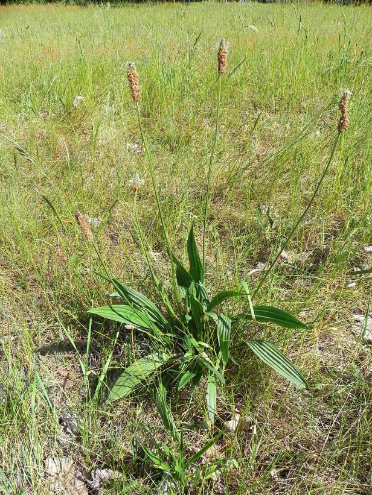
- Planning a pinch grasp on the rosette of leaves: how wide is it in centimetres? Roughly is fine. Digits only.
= 26
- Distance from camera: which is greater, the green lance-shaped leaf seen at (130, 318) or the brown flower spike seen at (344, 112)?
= green lance-shaped leaf
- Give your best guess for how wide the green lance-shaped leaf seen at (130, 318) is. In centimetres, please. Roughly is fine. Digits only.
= 2
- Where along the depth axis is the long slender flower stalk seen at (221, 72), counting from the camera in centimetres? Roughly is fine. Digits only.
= 50
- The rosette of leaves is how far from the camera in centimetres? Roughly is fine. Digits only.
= 62
